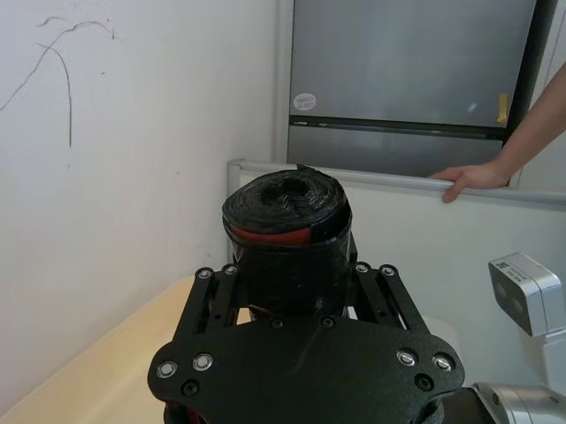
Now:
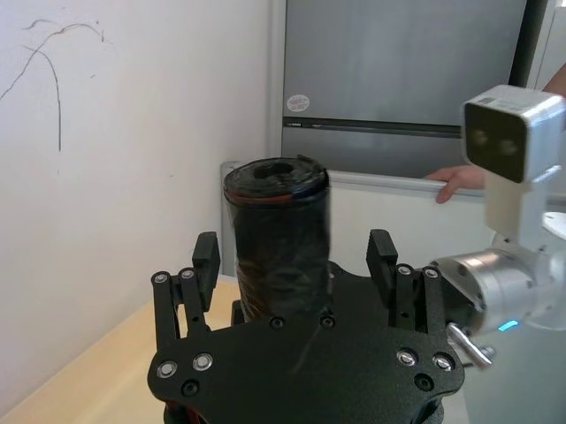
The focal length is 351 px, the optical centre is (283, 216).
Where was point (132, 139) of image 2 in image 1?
[140, 136]
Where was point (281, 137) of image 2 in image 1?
[287, 135]
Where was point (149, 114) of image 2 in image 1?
[158, 111]
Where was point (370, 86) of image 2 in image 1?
[377, 85]
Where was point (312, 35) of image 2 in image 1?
[319, 34]
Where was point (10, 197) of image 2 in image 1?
[22, 191]
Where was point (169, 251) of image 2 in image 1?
[176, 248]
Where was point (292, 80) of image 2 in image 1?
[298, 79]
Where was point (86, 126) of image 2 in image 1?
[96, 123]
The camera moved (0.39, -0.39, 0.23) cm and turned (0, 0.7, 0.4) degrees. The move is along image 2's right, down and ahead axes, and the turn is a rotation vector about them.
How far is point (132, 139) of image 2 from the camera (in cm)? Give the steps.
Match in image 1: (140, 136)
Lens distortion: small
With the camera's turn undone = (140, 136) rotated by (0, -0.7, -0.4) degrees = (134, 137)
Parallax in x = 134 - 132 = 2 px, too small to triangulate
Estimated depth ~ 51.6 cm
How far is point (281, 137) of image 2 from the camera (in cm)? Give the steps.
Match in image 1: (287, 135)
Lens distortion: small
With the camera's turn undone = (287, 135) rotated by (0, -0.7, -0.4) degrees = (282, 135)
Parallax in y = 135 - 137 = -2 px, too small to triangulate
Estimated depth ~ 101.1 cm
